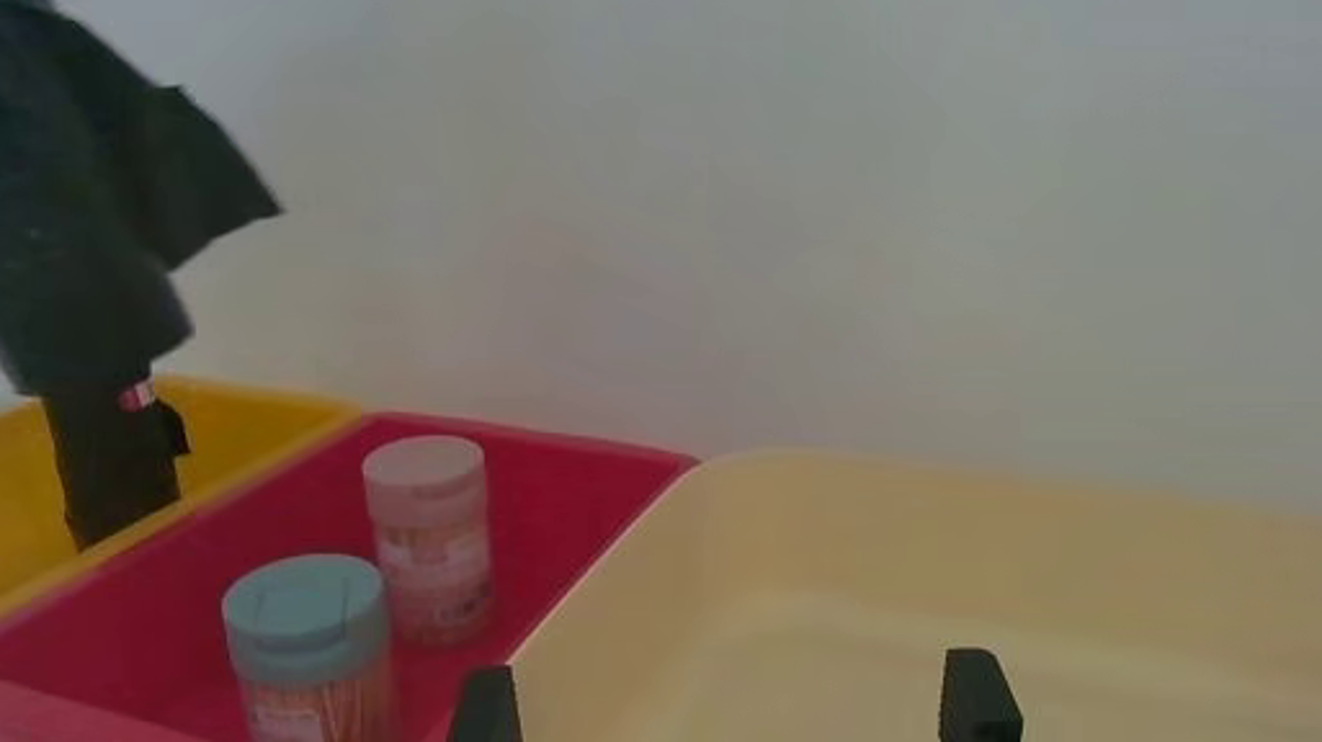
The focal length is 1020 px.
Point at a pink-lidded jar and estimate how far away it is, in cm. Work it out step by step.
Pixel: (423, 485)
Opposite edges: (420, 440), (446, 642)
Apparent span = √((446 - 420)² + (642 - 440)²) = 204 px
True span ≈ 8.5 cm
Depth = focal length × true span / apparent span = 1020 × 8.5 / 204 = 42.5 cm
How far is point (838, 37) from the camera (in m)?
0.436
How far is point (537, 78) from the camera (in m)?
0.490
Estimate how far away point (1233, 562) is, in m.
0.399
